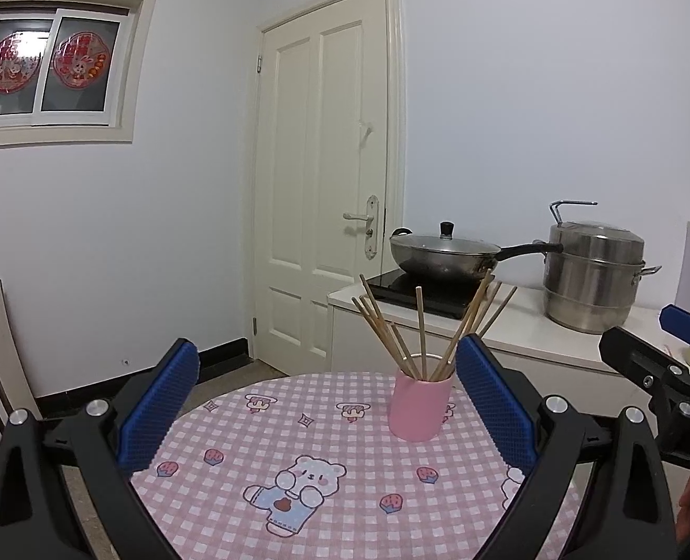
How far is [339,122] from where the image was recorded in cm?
129.5

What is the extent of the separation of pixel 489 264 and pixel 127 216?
149.6cm

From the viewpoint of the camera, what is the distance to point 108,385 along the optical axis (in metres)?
1.28

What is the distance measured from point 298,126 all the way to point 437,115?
0.71 m

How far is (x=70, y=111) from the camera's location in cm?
93.8

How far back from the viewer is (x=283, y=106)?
146.9 cm

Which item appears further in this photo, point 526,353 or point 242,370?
point 242,370

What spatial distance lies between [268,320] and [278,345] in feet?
0.51

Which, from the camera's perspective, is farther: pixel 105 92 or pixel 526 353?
pixel 105 92

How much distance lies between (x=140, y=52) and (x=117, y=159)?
0.57 meters

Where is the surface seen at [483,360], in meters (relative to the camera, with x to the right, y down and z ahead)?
(0.046, 0.027, 0.098)

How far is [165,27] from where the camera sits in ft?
3.58

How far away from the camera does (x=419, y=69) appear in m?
1.03

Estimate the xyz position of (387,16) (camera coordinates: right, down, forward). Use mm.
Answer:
(199, -1089, 1016)

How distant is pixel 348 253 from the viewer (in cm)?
140.2

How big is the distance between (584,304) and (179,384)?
782 mm

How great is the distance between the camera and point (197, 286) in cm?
165.1

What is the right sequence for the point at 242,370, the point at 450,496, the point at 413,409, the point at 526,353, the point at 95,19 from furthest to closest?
the point at 242,370, the point at 95,19, the point at 526,353, the point at 413,409, the point at 450,496

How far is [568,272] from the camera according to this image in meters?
0.63

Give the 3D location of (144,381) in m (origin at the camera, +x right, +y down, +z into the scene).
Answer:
(-0.059, 0.032, 0.080)

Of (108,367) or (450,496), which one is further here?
(108,367)

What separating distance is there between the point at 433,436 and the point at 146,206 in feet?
5.00

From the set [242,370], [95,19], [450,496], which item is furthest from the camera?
[242,370]
